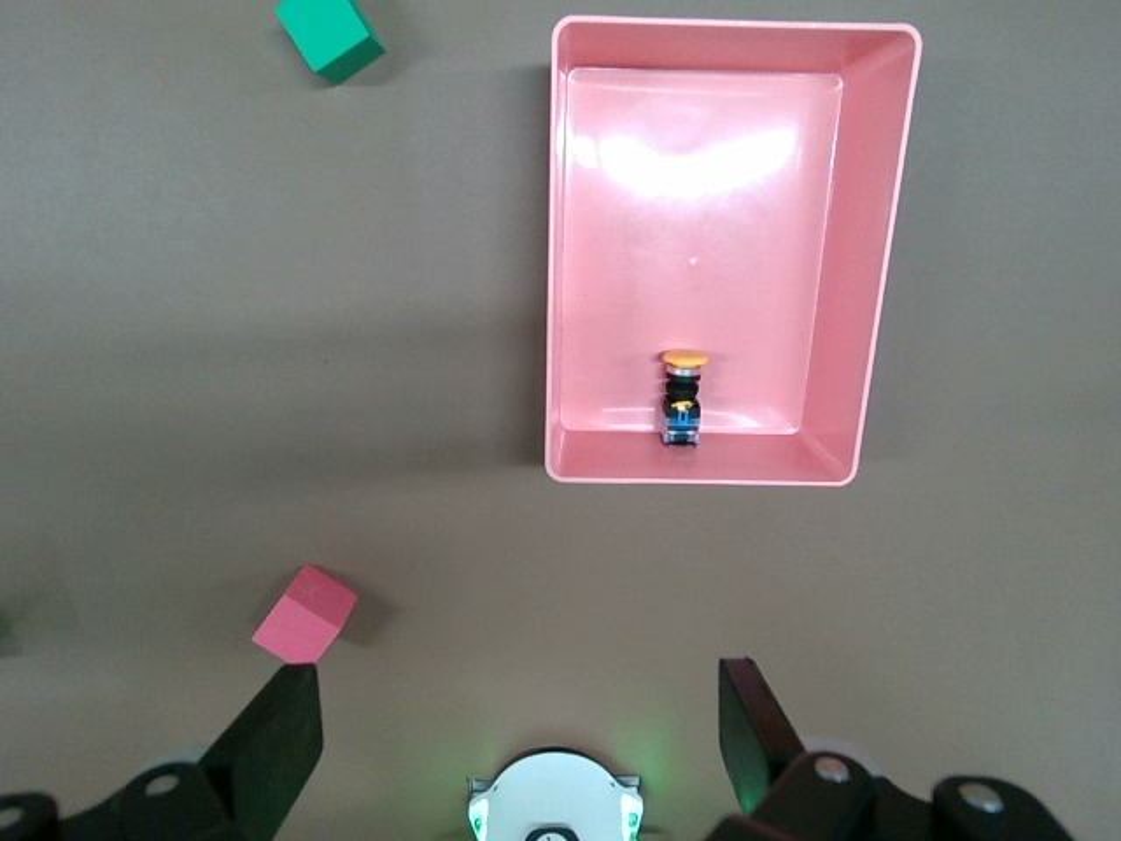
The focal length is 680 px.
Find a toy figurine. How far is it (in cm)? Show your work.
Pixel: (678, 419)
Edges: (678, 444), (684, 350)
Apparent size = √((684 - 678)² + (444 - 350)²) = 94 px
True size ≈ 8.2 cm
Depth = focal length × true size / apparent size = 680 × 8.2 / 94 = 59.3 cm
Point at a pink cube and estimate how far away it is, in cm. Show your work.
Pixel: (312, 608)
Edges: (280, 656), (334, 581)
Apparent size = √((334 - 280)² + (656 - 581)²) = 92 px
True size ≈ 8.3 cm
Depth = focal length × true size / apparent size = 680 × 8.3 / 92 = 61.3 cm
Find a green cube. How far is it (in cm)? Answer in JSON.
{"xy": [337, 42], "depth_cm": 47.6}
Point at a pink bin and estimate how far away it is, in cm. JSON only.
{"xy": [729, 149], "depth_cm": 54.2}
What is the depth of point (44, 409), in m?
0.61
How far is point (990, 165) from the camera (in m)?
0.55
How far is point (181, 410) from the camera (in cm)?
61.2
